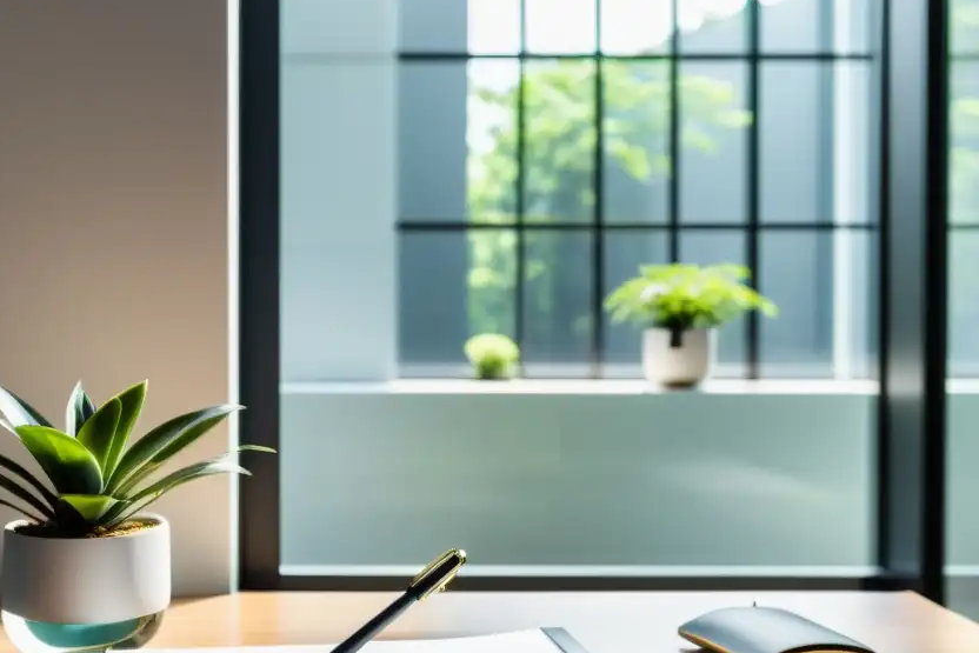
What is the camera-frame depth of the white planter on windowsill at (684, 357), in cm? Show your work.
Edges: (641, 358), (712, 358)
True size parallel to the image plane ≈ 11.5 cm
Apparent size = 712 - 641 = 71 px
Focal length ≈ 1210 px
Depth = focal length · true size / apparent size = 1210 · 11.5 / 71 = 196.0 cm
